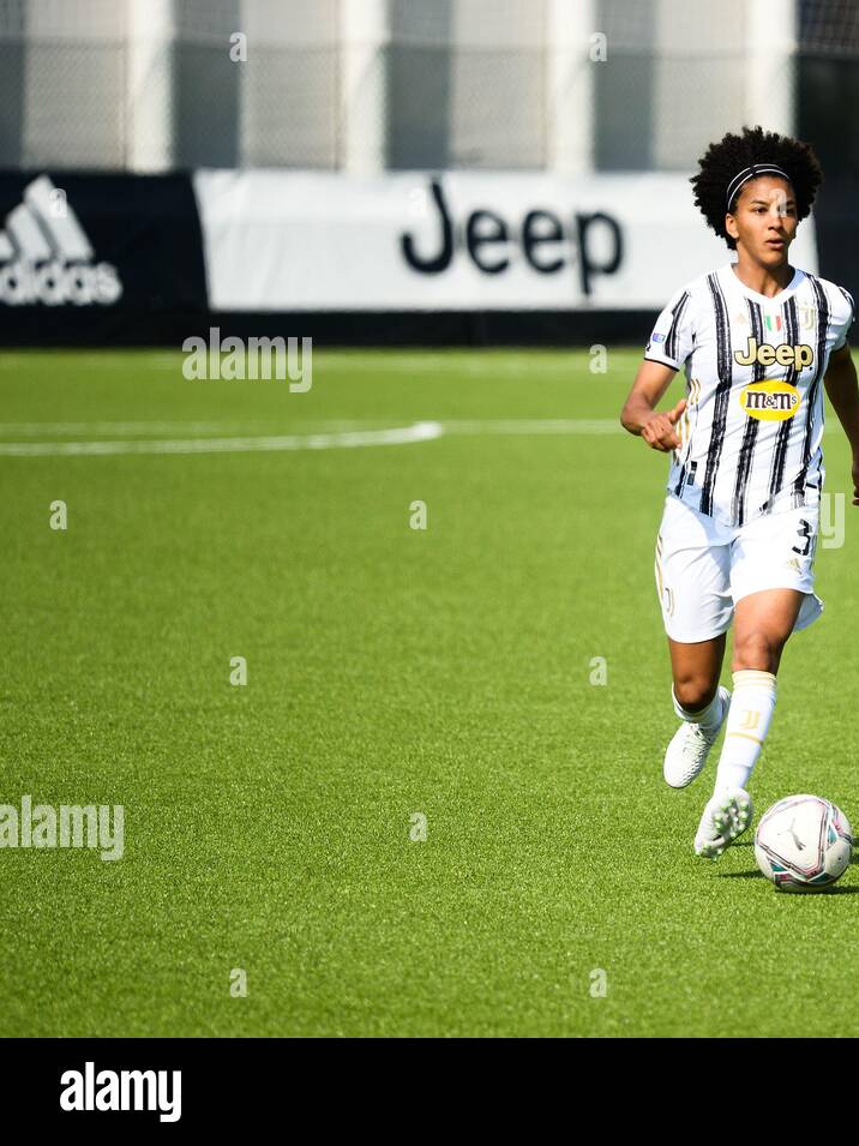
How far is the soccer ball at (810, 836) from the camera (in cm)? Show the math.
Opposite edges: (753, 842), (853, 842)
Actual size ≈ 27.3 cm
Size in the image = 853 − 753 = 100 px
Focal length ≈ 4400 px
Distance = focal length × actual size ÷ size in the image = 4400 × 27.3 ÷ 100 = 1201.2 cm
